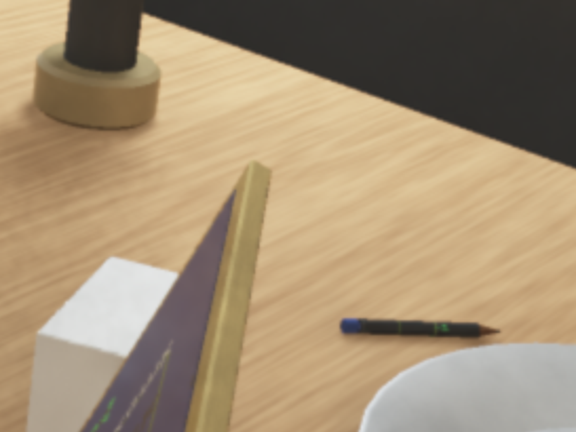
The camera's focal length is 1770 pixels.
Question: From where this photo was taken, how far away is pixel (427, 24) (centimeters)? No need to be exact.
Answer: 143

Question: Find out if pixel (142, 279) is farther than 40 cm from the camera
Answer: Yes.

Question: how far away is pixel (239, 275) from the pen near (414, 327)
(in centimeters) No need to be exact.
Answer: 44

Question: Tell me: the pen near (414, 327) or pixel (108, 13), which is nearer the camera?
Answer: pen near (414, 327)

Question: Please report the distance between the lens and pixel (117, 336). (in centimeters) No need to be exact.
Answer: 75

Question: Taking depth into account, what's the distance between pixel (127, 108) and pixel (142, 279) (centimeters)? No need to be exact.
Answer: 34

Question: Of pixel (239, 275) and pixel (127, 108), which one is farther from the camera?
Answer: pixel (127, 108)

